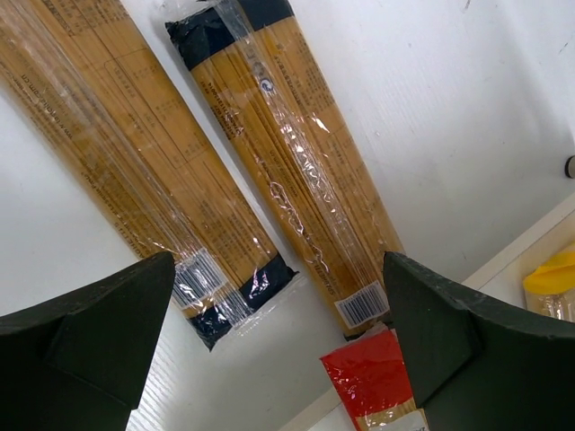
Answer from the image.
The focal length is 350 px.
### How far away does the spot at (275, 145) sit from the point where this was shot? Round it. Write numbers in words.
Twenty-two centimetres

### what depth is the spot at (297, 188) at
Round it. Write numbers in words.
Twenty-three centimetres

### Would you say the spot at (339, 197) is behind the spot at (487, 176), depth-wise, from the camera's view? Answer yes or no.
No

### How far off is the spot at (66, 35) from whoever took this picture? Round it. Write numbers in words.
Seventeen centimetres

